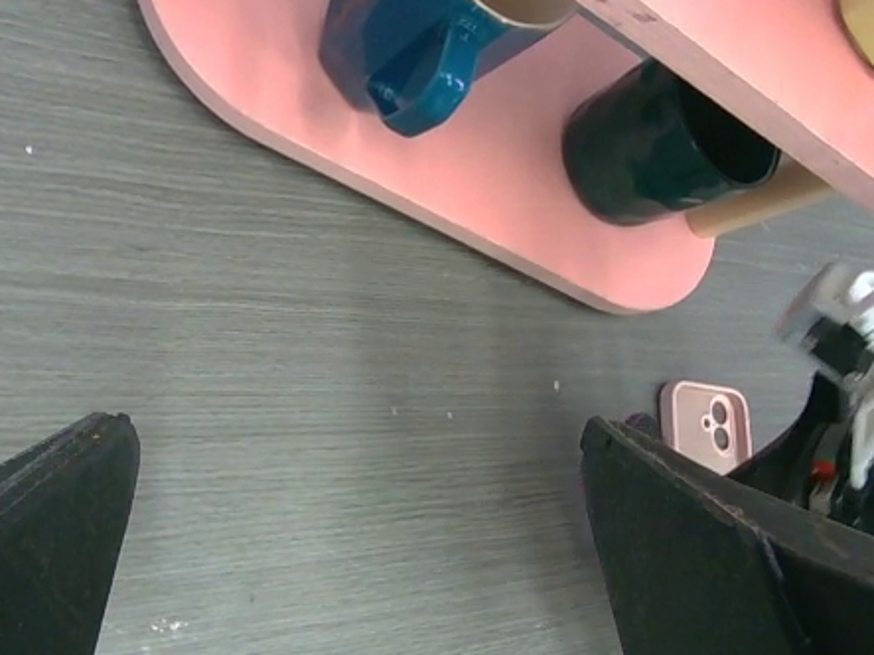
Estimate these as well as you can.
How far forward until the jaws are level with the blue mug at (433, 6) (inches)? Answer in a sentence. Projected onto the approach axis, the distance from the fingertips to the blue mug at (433, 6) comes to 8.0 in.
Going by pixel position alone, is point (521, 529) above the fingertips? No.
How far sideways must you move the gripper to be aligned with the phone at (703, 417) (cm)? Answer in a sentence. For the fingers to line up with the phone at (703, 417), the hand should shift 22.3 cm to the right.
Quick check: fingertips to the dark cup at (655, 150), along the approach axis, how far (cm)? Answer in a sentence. The remaining forward travel before the fingers are even with the dark cup at (655, 150) is 24.4 cm.
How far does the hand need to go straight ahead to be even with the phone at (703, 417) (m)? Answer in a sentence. Moving straight along its axis, the tool tip reaches the level of the phone at (703, 417) after 0.203 m.
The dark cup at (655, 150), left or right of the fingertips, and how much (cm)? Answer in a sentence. The lateral shift required before the jaws line up with the dark cup at (655, 150) is 15.0 cm to the right.
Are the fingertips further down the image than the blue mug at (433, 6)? Yes.
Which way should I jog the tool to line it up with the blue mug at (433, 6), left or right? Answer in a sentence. In the photo, the blue mug at (433, 6) is found to the right of the gripper.
